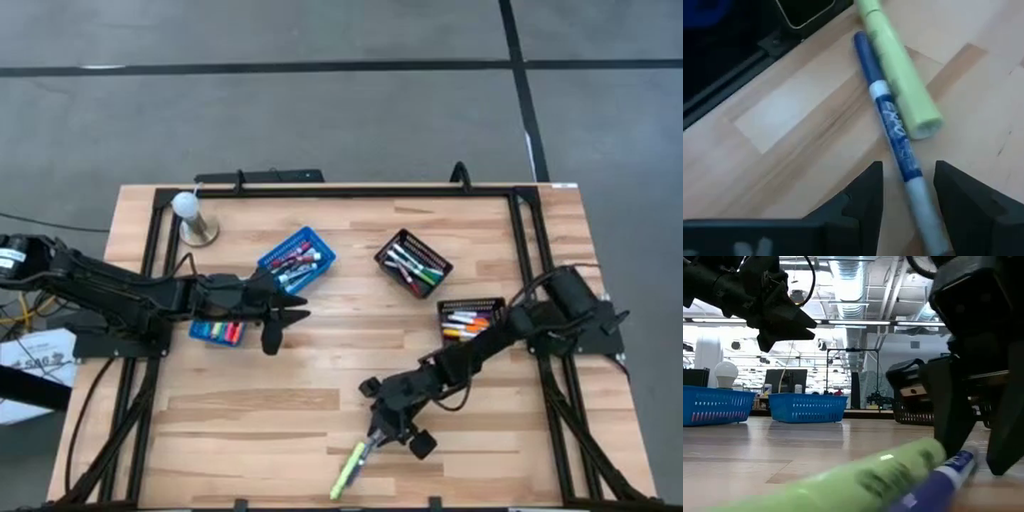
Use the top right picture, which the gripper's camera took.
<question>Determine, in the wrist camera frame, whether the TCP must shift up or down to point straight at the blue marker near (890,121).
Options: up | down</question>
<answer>up</answer>
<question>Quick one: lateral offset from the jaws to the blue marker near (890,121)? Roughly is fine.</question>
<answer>Left: 1 centimetre.</answer>
